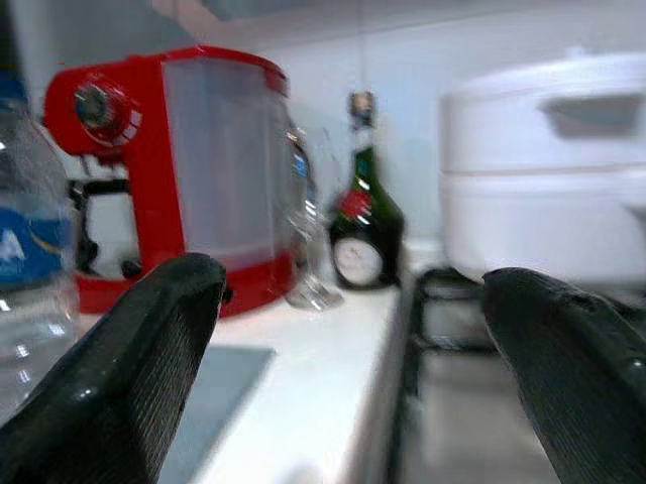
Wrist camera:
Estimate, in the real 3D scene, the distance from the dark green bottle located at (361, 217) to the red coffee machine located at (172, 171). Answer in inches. Roughly 8.3 in.
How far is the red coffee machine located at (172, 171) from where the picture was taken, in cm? Roughly 40.7 cm.
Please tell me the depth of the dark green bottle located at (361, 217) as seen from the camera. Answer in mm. Roughly 473 mm.
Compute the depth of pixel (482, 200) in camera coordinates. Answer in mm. Roughly 323 mm.
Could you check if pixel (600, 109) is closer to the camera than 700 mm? Yes.
